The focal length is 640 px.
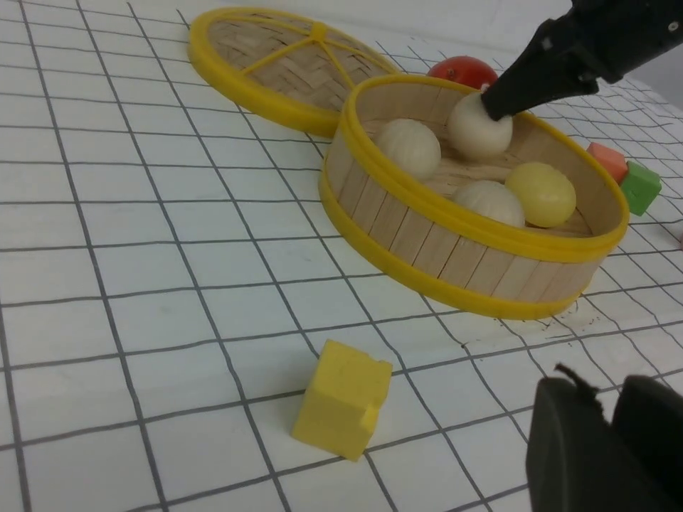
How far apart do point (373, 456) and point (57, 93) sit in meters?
0.34

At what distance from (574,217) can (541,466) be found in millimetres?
424

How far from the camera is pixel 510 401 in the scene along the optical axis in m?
0.37

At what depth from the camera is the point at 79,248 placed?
0.35 meters

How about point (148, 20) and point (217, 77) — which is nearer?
point (217, 77)

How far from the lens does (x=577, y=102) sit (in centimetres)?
86.3

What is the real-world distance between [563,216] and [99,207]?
32.0cm

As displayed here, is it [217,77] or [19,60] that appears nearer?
[19,60]

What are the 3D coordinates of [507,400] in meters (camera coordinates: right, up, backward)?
(0.095, -0.083, -0.366)

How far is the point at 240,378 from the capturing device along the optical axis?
314mm

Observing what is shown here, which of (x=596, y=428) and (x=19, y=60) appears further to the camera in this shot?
(x=19, y=60)

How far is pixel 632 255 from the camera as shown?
1.836 ft

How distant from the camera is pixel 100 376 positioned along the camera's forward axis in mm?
290

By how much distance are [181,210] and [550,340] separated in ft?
0.82

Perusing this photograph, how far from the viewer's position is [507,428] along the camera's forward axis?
0.35m

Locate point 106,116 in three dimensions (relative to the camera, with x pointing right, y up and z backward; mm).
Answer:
(-164, 97, -454)

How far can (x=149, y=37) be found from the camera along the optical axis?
575 mm
